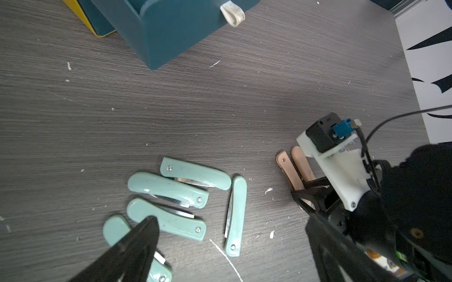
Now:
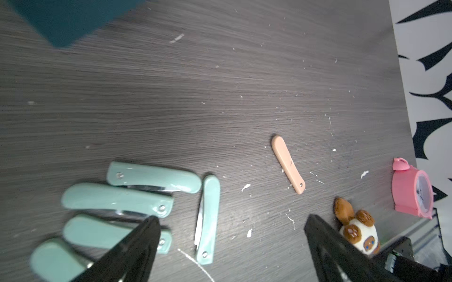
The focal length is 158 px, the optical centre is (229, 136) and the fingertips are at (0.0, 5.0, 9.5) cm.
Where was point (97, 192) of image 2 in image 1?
[153, 181]
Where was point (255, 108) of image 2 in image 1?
[276, 121]
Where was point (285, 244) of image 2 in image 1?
[305, 251]
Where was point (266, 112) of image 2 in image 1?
[286, 125]
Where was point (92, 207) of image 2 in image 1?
[149, 192]
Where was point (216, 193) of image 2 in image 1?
[243, 193]
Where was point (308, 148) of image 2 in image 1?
[325, 160]
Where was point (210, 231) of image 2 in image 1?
[237, 226]
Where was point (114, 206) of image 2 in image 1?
[164, 193]
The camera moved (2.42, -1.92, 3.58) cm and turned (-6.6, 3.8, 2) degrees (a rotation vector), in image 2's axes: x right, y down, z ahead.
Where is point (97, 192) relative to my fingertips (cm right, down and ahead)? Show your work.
Same point in image 1: (153, 181)
Lens distortion: small
With the camera's turn undone = (153, 181) rotated by (6.6, -3.8, -2) degrees = (143, 166)
Shift in x = 143 − 97 = 46 px
Pixels from centre = 143 − 229 = -86 px
Depth = (focal length × move right − pixels from centre × move ahead) / shift = (158 × 2.42 − (-86) × 3.58) / 46 = (382.36 − (-307.88)) / 46 = 690.24 / 46 = 15.0 cm
Right of the camera ≈ -12.6 cm
Down from the camera ≈ 5.0 cm
Offset = (right, down, depth) − fingertips = (-12.6, 5.0, 15.0) − (0.0, 5.0, 9.5) = (-12.6, 0.0, 5.5) cm
Would closing now pinch that exact spot? no
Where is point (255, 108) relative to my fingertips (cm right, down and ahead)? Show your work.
Same point in image 1: (276, 121)
Lens distortion: small
With the camera's turn undone = (276, 121) rotated by (6.6, -3.8, -2) degrees = (265, 101)
Shift in x = 265 − 255 = 10 px
Pixels from centre = 265 − 229 = 36 px
Depth = (focal length × move right − pixels from centre × move ahead) / shift = (158 × 2.42 − 36 × 3.58) / 10 = (382.36 − 128.88) / 10 = 253.48 / 10 = 25.3 cm
Right of the camera ≈ 4.1 cm
Down from the camera ≈ -4.2 cm
Offset = (right, down, depth) − fingertips = (4.1, -4.2, 25.3) − (0.0, 5.0, 9.5) = (4.1, -9.2, 15.8) cm
Would closing now pinch that exact spot? no
